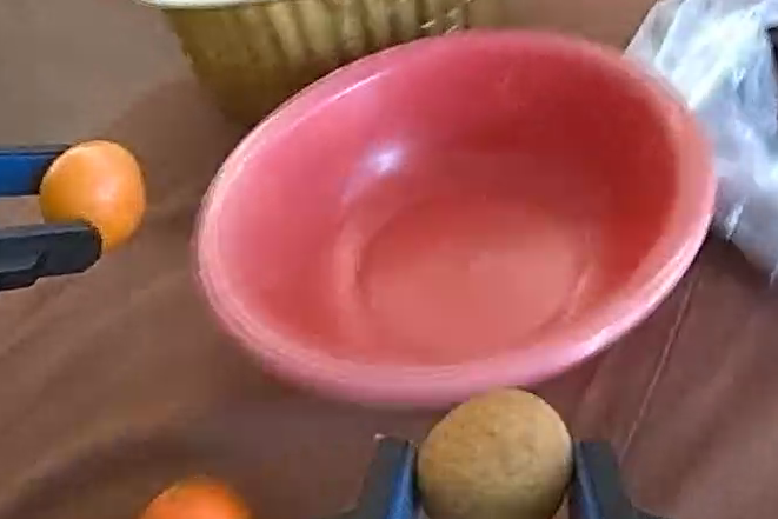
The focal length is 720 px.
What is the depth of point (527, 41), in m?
0.32
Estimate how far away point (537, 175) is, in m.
0.33
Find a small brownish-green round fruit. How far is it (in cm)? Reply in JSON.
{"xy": [496, 467], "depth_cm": 10.9}
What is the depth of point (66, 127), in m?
1.47
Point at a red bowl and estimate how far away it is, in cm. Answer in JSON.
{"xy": [454, 226], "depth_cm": 32.4}
